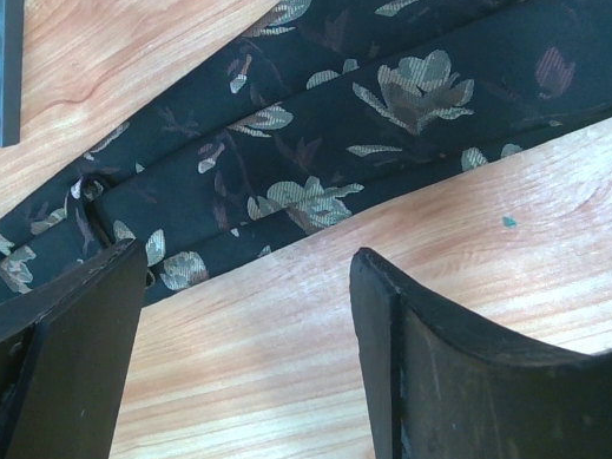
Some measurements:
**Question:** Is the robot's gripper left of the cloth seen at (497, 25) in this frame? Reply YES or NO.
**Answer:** YES

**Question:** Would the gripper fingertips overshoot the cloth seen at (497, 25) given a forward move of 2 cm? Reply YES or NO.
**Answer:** NO

